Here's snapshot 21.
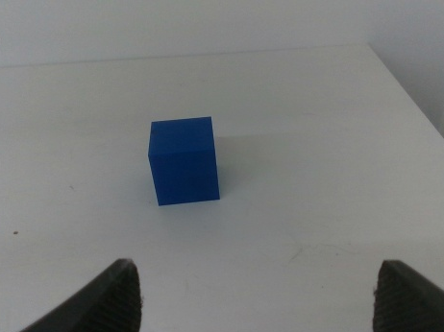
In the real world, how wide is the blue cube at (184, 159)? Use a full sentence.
The width across the blue cube at (184, 159) works out to 2.0 inches.
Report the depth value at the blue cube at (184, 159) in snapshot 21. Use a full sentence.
In camera coordinates, the blue cube at (184, 159) in snapshot 21 has a depth of 12.9 inches.
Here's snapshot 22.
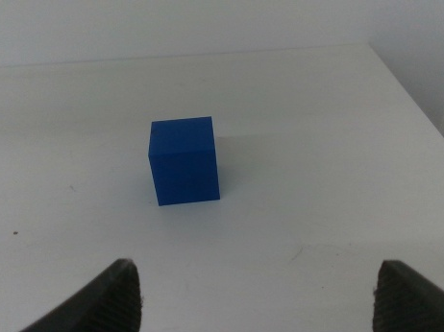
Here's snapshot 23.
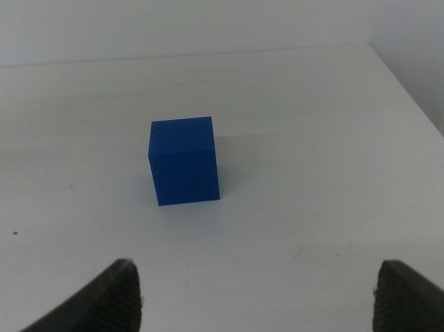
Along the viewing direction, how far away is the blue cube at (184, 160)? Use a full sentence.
The distance from the camera to the blue cube at (184, 160) comes out to 13.0 inches.
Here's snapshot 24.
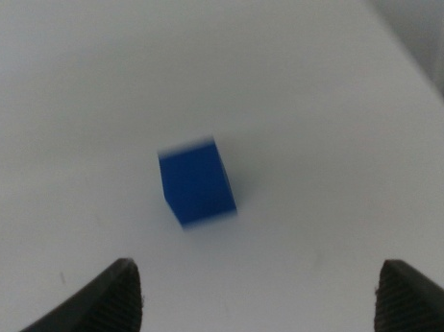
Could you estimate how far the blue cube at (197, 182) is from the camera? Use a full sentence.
Looking through the camera, the blue cube at (197, 182) is about 13.5 inches away.
